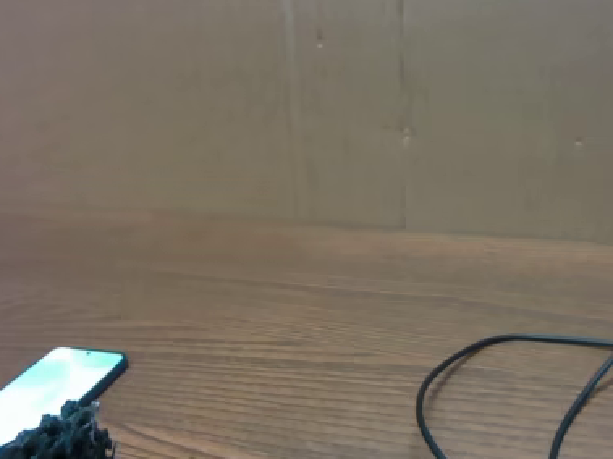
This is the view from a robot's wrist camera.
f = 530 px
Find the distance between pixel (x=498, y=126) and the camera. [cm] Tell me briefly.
The range from the camera to pixel (x=498, y=126) is 56.4cm.
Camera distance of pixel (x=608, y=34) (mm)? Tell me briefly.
Relative to the camera, pixel (x=608, y=34) sits at a depth of 487mm.
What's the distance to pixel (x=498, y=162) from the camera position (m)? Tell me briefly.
In camera coordinates, pixel (x=498, y=162) has a depth of 0.577m.
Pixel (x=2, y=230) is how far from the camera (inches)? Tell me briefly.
The z-distance from the camera to pixel (x=2, y=230) is 33.3in.
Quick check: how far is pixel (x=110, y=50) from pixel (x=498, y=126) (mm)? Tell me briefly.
The straight-line distance between pixel (x=110, y=50) and pixel (x=498, y=126) is 525mm.
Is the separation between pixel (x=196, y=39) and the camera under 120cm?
Yes
